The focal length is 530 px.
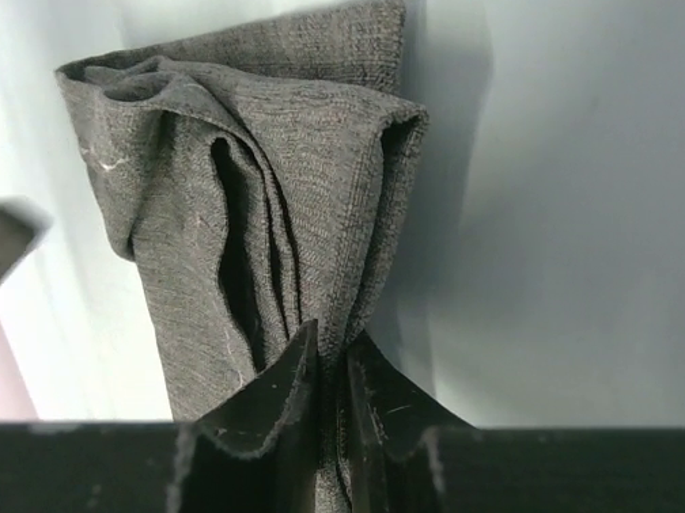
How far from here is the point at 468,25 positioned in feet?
0.375

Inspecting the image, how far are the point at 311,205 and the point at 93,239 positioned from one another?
0.756ft

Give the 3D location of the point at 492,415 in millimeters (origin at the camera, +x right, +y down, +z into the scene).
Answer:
(41, 43, 141)

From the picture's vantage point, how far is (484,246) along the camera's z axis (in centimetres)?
12.7

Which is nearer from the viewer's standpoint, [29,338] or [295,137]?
[295,137]

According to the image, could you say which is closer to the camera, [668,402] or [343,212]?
[668,402]

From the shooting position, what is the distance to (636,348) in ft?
0.355

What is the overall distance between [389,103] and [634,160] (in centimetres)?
5.2

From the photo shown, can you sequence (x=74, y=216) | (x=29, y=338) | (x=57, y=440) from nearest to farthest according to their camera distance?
(x=57, y=440) → (x=74, y=216) → (x=29, y=338)

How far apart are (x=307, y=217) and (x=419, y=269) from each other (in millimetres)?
34

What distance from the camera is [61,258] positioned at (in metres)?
0.388

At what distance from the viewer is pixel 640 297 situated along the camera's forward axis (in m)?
0.105

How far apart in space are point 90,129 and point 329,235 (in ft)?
0.343

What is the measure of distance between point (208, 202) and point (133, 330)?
19.0 centimetres

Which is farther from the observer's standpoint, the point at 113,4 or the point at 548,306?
the point at 113,4

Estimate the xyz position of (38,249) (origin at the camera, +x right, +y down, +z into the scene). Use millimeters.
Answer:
(-246, -6, 428)

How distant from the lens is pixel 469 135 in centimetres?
12.2

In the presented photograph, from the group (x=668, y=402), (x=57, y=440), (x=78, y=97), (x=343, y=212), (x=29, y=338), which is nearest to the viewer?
(x=57, y=440)

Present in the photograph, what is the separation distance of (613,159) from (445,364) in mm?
71

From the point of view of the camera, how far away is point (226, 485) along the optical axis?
44 millimetres

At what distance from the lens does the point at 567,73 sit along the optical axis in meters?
0.103

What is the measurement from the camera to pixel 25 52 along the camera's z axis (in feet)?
1.017

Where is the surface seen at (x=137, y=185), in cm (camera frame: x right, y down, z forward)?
(-7.2, -2.5, 18.8)
